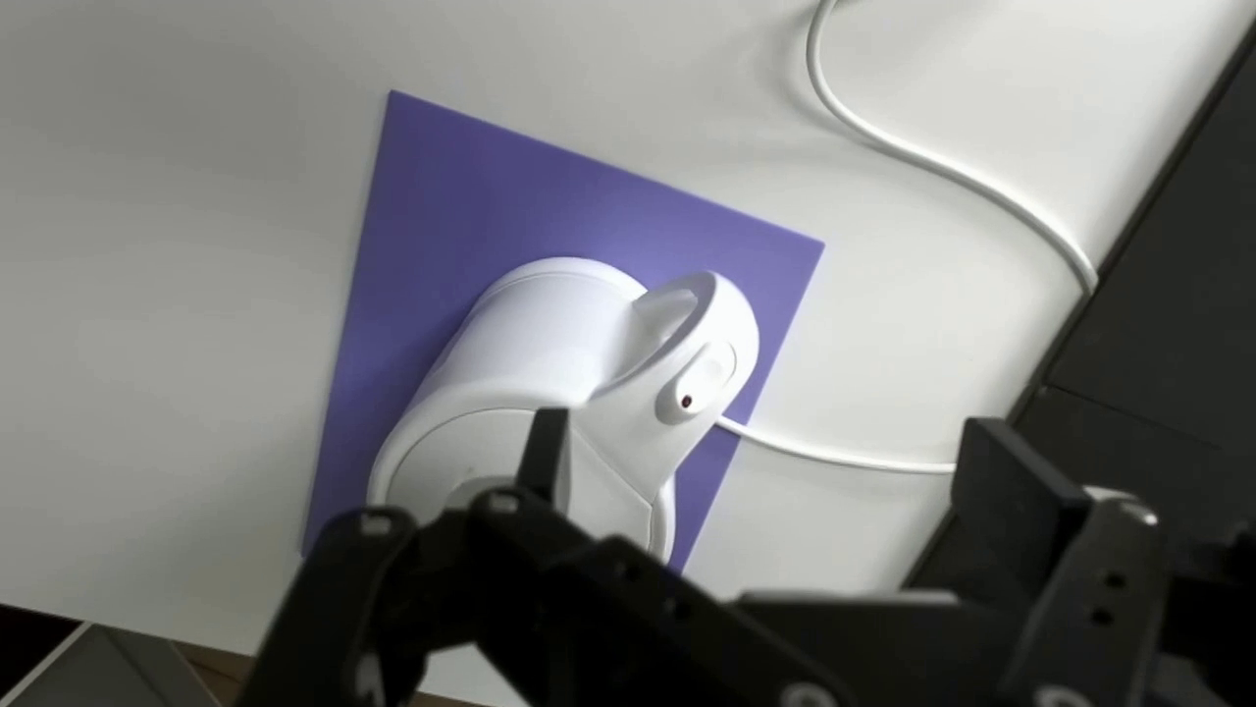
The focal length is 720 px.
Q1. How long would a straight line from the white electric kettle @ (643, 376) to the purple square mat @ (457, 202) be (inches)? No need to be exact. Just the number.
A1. 8

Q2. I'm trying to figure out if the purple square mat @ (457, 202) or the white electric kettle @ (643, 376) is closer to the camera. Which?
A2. white electric kettle

